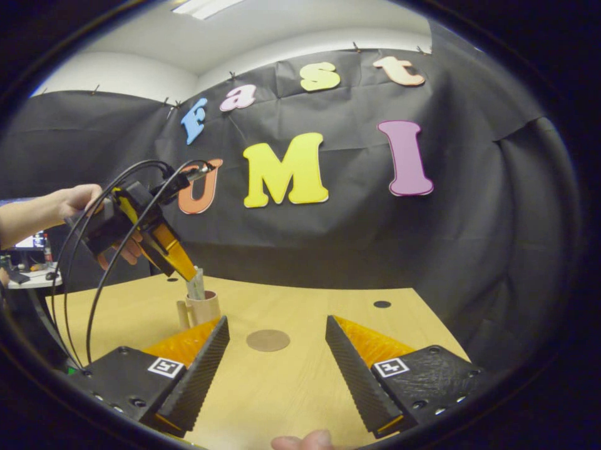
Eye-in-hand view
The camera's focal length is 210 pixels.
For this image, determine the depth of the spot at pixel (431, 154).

0.534 metres

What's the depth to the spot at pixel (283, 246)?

0.706 metres

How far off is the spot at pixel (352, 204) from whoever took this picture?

0.630 metres

